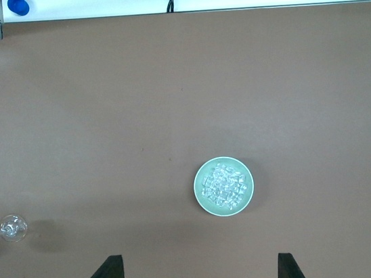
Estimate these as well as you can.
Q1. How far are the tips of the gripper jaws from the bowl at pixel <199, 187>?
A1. approx. 0.449 meters

